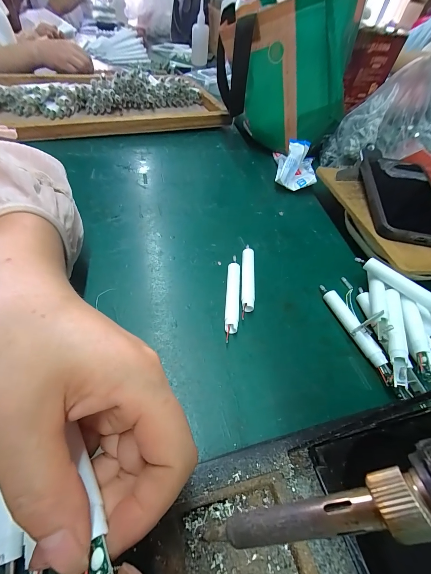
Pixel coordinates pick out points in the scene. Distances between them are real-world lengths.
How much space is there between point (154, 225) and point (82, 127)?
28.5cm

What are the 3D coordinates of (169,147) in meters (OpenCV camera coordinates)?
(-0.087, -0.248, 0.468)

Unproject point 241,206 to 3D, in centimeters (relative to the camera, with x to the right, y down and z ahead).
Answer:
(3.4, -11.0, 36.0)

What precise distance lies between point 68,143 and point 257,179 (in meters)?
0.324

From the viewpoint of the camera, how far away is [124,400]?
88 mm

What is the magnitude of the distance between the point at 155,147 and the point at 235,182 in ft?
0.563

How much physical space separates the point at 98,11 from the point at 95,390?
8.541ft

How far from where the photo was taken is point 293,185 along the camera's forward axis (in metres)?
0.391

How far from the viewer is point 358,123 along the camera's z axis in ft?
1.331

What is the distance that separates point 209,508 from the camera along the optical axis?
5.38 inches

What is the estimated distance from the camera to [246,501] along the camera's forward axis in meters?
0.142

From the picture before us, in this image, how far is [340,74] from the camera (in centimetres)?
40.3

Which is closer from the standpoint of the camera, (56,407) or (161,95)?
(56,407)

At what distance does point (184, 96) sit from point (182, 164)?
0.272 m

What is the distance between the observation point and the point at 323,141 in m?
0.457

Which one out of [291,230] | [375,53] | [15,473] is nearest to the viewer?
[15,473]

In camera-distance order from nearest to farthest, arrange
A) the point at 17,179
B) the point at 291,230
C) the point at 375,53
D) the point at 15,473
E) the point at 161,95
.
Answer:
1. the point at 15,473
2. the point at 17,179
3. the point at 291,230
4. the point at 375,53
5. the point at 161,95

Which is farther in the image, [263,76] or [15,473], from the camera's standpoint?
[263,76]

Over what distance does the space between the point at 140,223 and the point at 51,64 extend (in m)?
0.658

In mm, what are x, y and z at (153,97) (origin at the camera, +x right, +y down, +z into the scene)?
(-137, -401, 561)

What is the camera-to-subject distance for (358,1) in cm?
37.1

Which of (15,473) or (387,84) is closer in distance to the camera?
(15,473)

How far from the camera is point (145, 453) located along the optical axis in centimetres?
8.9
